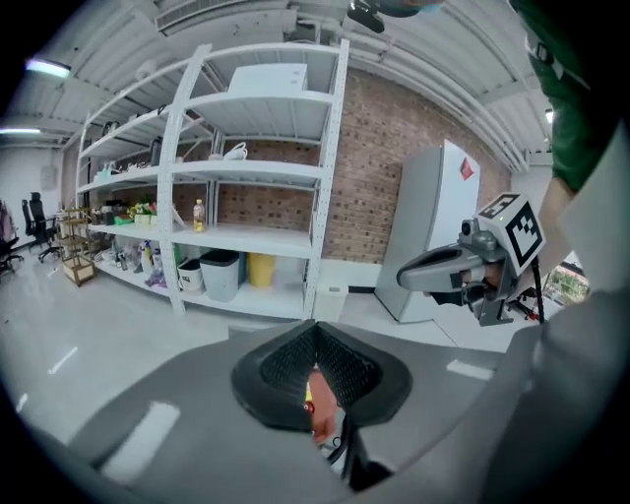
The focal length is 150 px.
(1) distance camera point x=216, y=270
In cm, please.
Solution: 76.3
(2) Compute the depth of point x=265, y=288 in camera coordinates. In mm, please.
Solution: 1101
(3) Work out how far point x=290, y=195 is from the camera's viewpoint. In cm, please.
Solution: 131.2
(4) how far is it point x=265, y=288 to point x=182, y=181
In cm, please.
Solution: 132.0
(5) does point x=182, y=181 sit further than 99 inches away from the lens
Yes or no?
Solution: no
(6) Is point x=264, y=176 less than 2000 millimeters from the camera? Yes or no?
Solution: yes
